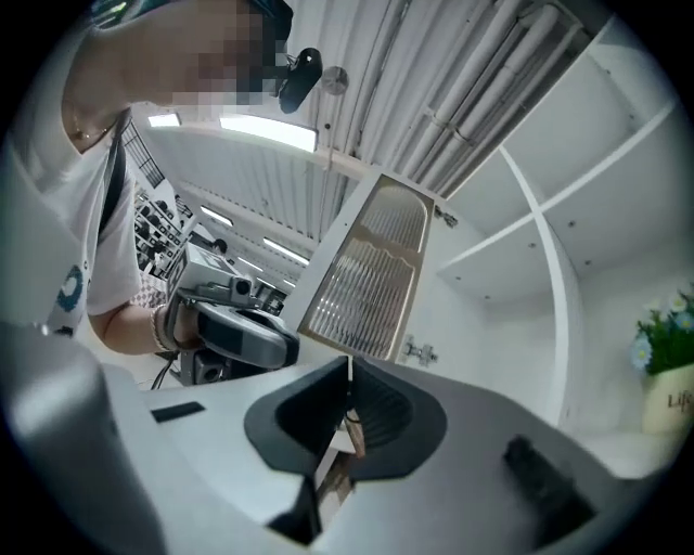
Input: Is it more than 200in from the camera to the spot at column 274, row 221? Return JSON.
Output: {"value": false}
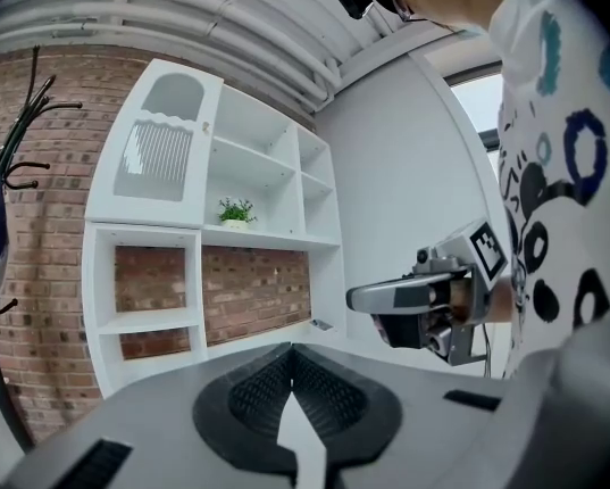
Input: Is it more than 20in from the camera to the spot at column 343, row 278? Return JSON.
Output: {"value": true}
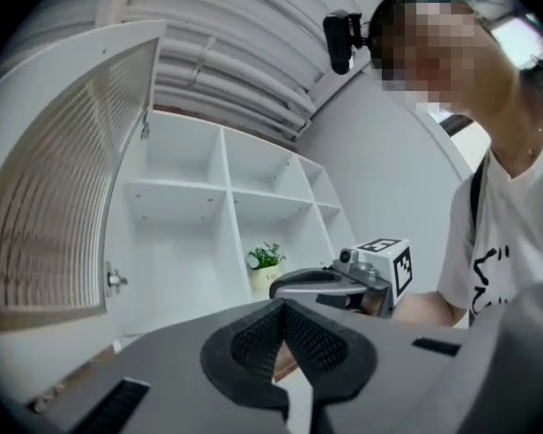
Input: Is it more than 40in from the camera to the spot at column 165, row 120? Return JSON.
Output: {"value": false}
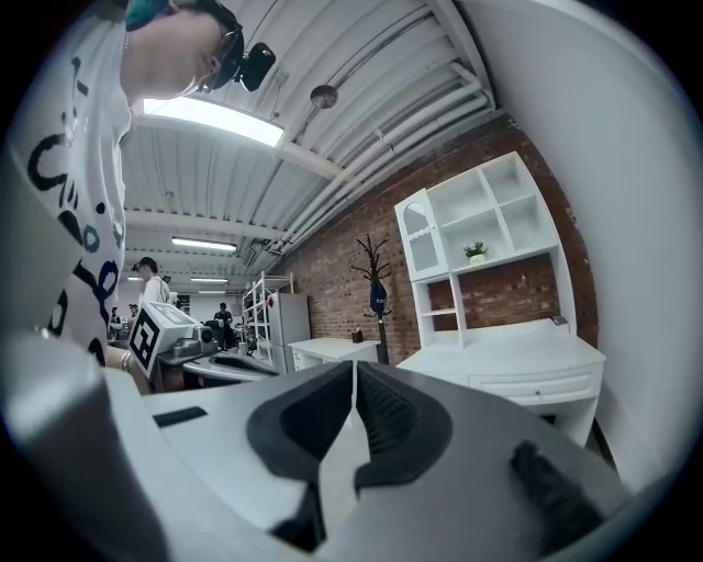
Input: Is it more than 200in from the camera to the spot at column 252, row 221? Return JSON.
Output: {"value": false}
